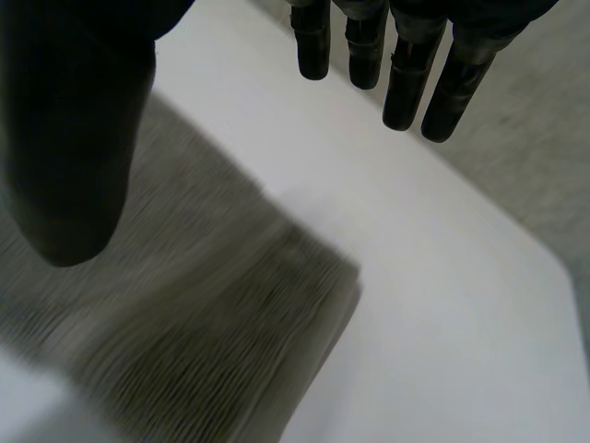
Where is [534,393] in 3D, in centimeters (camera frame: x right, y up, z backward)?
(23.3, -16.8, -34.5)

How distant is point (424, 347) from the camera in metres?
0.31

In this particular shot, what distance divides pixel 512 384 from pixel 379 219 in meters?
0.20

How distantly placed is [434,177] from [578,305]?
0.34m

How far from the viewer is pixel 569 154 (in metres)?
0.53

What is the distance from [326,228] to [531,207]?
424 millimetres

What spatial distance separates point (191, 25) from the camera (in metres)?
0.49

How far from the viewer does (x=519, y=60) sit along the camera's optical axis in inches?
20.23

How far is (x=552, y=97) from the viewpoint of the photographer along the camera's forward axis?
0.51m

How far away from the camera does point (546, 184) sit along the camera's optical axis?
21.99 inches

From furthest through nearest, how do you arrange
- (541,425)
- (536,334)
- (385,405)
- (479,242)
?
1. (479,242)
2. (536,334)
3. (541,425)
4. (385,405)

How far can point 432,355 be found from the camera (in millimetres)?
311

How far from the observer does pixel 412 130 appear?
2.041ft

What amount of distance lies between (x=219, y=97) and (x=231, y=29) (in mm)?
210

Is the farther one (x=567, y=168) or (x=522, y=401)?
(x=567, y=168)

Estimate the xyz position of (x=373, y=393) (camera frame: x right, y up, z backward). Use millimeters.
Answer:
(59, -126, -260)

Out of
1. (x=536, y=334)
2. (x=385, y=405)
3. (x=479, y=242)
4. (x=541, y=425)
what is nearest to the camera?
(x=385, y=405)

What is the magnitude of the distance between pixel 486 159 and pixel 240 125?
0.42 meters

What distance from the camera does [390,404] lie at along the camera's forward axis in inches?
10.28

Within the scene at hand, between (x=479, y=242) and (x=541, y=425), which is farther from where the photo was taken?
(x=479, y=242)

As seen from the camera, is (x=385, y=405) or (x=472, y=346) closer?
(x=385, y=405)

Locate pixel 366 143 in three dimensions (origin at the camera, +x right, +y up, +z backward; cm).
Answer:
(10.5, 10.5, -51.1)
